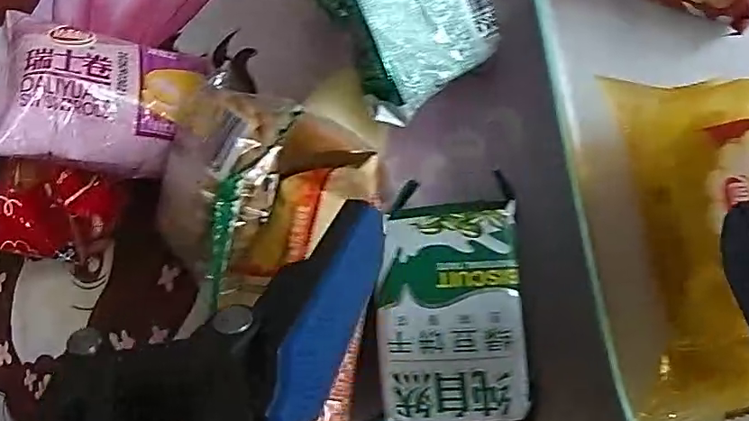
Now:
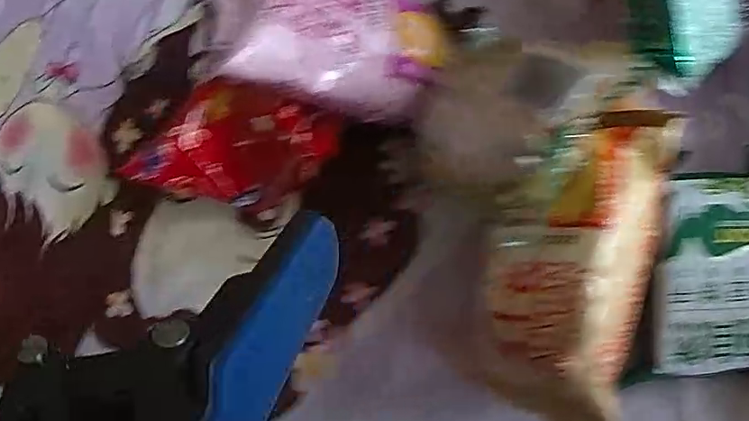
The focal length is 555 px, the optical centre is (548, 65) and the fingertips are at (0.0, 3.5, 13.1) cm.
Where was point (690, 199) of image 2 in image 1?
[407, 240]
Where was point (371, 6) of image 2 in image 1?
[120, 71]
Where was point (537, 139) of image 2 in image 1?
[208, 194]
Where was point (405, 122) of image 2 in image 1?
[159, 177]
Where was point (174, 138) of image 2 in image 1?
out of view
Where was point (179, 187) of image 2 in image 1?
[11, 250]
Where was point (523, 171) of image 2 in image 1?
[205, 226]
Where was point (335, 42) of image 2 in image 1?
[86, 111]
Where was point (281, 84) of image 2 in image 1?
[47, 155]
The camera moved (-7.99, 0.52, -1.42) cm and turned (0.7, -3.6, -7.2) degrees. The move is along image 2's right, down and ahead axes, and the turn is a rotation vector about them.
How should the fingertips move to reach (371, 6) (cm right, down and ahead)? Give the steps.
Match in image 1: (120, 71)
Lens distortion: too large to triangulate
Depth by eye ≈ 17.0 cm
Right of the camera ≈ -5.6 cm
Down from the camera ≈ -1.9 cm
From the fingertips = (right, down, depth) - fingertips = (-5.6, -1.9, 17.0) - (0.0, 3.5, 13.1) = (-5.6, -5.4, 3.9) cm
Would closing now pinch that exact spot? no
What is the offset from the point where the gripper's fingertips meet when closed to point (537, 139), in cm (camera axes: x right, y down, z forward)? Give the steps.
Match in image 1: (208, 194)
Lens distortion: too large to triangulate
Depth by eye ≈ 14.1 cm
Right of the camera = (x - centre x) · depth / focal length = (537 - 548) · 14.1 / 555 = -0.3 cm
Down from the camera = (y - centre y) · depth / focal length = (139 - 65) · 14.1 / 555 = 1.9 cm
From the fingertips = (right, down, depth) - fingertips = (-0.3, 1.9, 14.1) - (0.0, 3.5, 13.1) = (-0.3, -1.6, 1.0) cm
Would closing now pinch that exact spot? maybe
